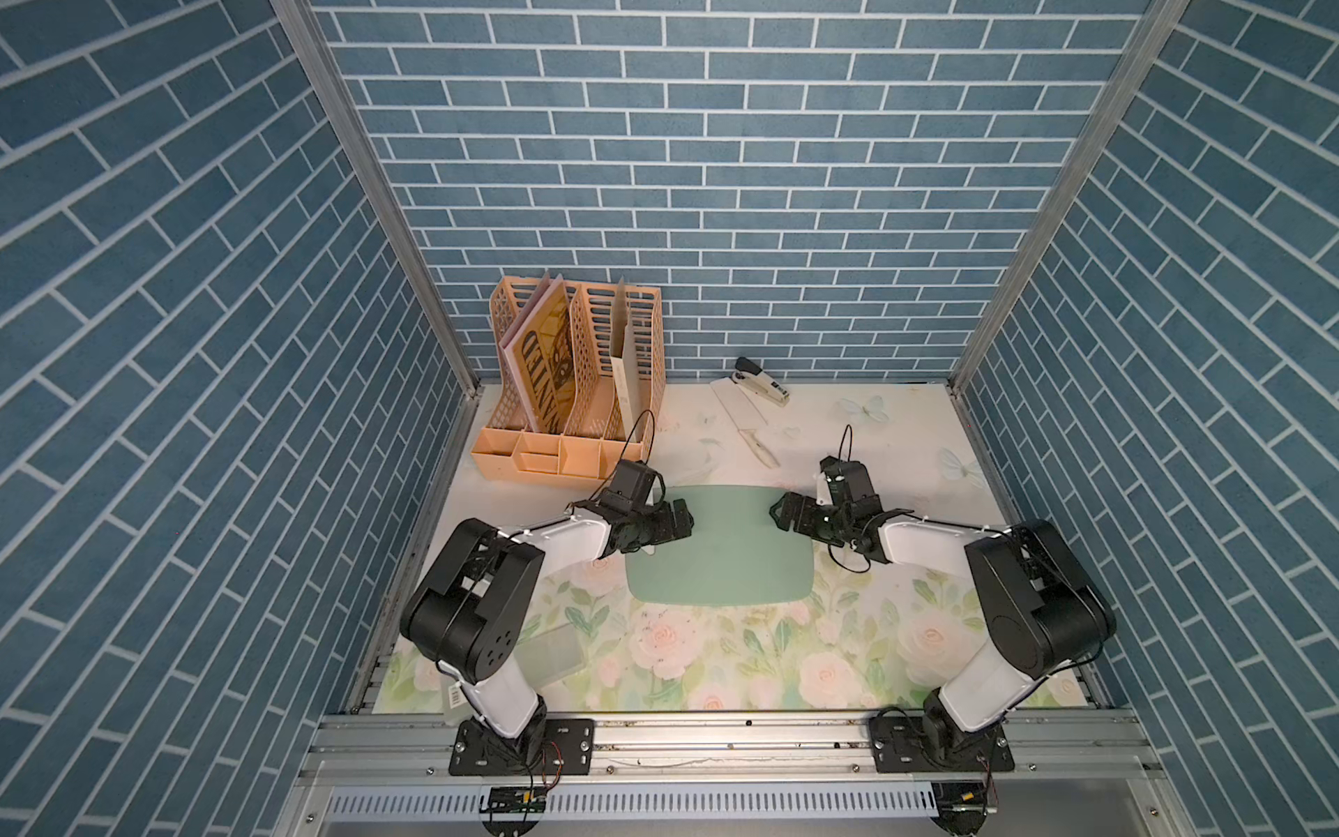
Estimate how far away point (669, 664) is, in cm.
83.2
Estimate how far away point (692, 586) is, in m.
0.915
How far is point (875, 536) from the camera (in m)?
0.703
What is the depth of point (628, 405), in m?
0.923
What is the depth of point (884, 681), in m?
0.815
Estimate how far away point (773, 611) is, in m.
0.884
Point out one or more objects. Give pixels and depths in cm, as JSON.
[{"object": "white black stapler", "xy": [746, 374], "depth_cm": 121.1}, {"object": "brown printed magazine", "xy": [538, 348], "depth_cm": 95.3}]
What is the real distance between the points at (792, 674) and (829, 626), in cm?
10.4
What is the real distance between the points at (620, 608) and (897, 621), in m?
0.476
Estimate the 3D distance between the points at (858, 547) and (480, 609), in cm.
50.4
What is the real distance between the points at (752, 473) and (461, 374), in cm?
72.7
